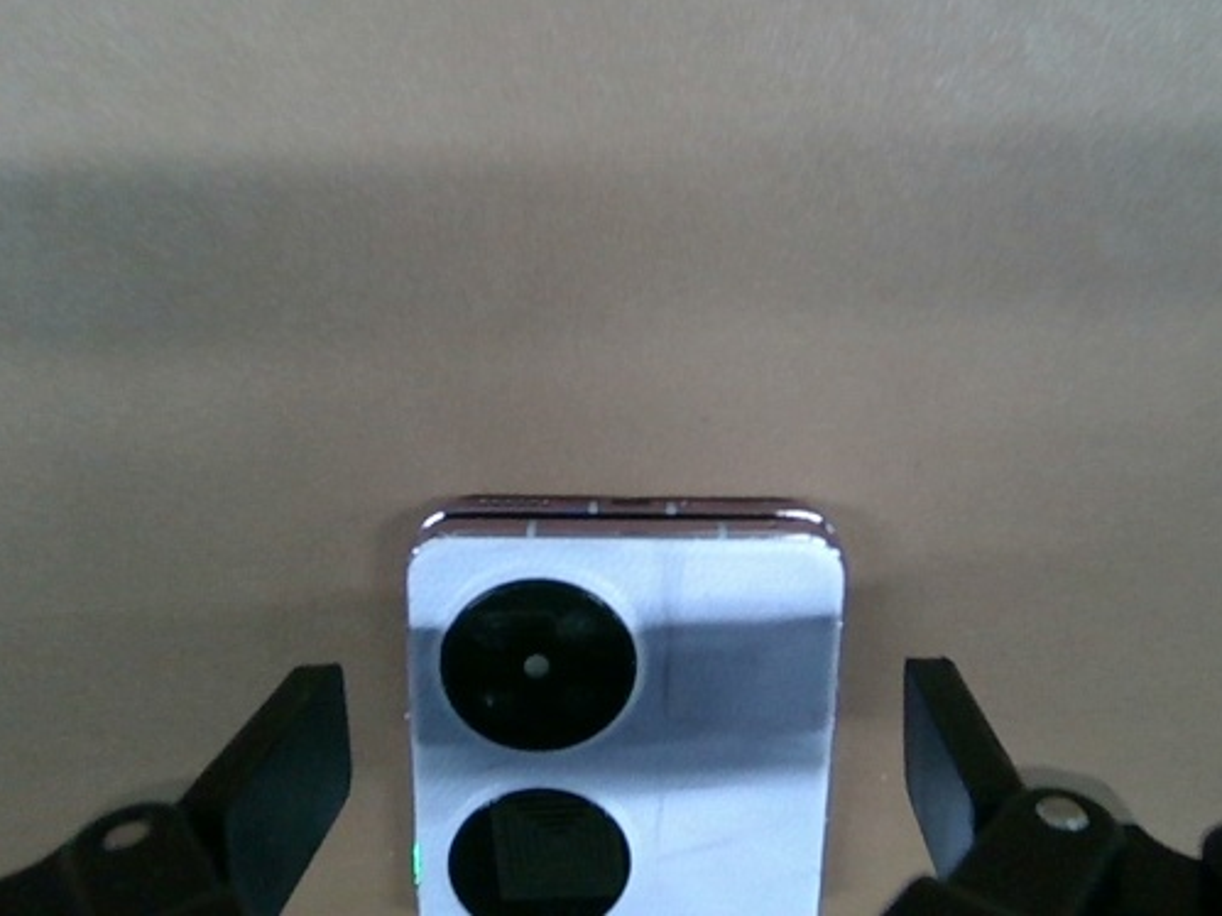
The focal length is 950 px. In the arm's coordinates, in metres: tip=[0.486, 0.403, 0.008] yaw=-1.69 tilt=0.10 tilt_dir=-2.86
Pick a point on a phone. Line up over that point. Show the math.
Phone: pixel (625, 660)
Spot straight below the gripper: (627, 677)
Gap right in the image: about 0.000 m
Gap up in the image: about 0.009 m
Image right, in the arm's axes = (cos(yaw), sin(yaw)) = (cos(-1.69), sin(-1.69)) = (-0.119, -0.993)
Image up, in the arm's axes = (-sin(yaw), cos(yaw)) = (0.993, -0.119)
Move = gap right * image right + gap up * image up = 0.000 * (-0.119, -0.993) + 0.009 * (0.993, -0.119) = (0.009, -0.001) m
New position = tip + move = (0.486, 0.403) + (0.009, -0.001) = (0.495, 0.402) m
Distance to move = sqrt(0.009^2 + (-0.001)^2) = 0.009 m
Lined up before moving (within 0.02 m)? 0.009 < 0.02, so yes
